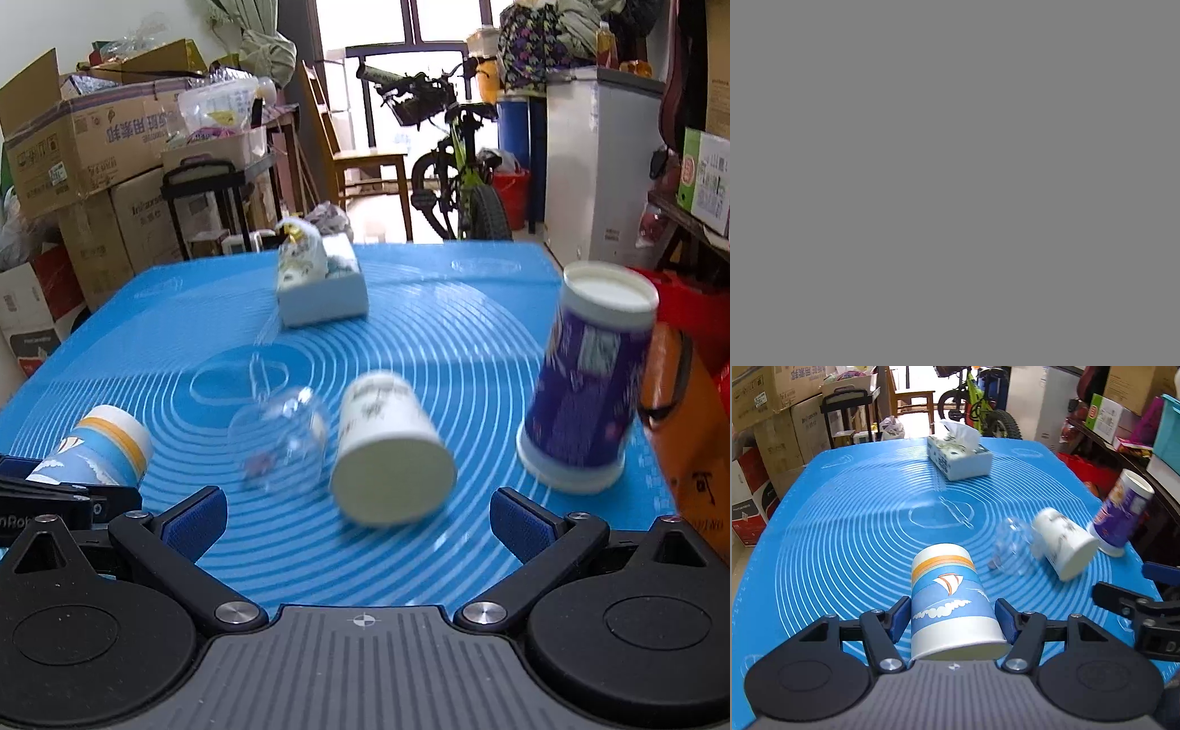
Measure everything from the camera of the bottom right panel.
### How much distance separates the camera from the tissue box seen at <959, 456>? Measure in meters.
About 0.351 meters.

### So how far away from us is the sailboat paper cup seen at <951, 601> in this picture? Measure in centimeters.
11.4 centimeters or so.

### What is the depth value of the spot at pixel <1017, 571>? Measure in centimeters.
Roughly 25.6 centimeters from the viewpoint.

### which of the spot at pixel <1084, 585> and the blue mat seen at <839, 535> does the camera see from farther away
It would be the blue mat seen at <839, 535>.

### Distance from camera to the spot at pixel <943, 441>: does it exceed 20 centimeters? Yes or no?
yes

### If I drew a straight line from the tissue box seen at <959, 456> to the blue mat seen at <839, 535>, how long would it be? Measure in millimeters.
About 235 millimeters, straight-line.

